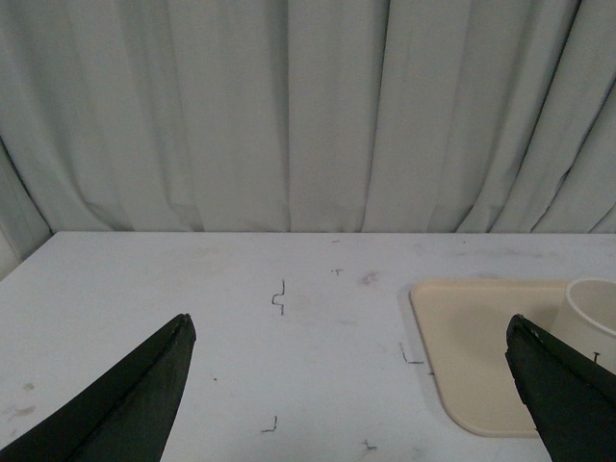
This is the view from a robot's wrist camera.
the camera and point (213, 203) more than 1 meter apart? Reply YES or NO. NO
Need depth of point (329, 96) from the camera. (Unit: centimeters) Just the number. 48.6
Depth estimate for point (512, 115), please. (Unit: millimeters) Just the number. 497
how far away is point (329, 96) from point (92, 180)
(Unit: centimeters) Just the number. 37.6
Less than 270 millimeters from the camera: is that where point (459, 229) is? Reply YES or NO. NO
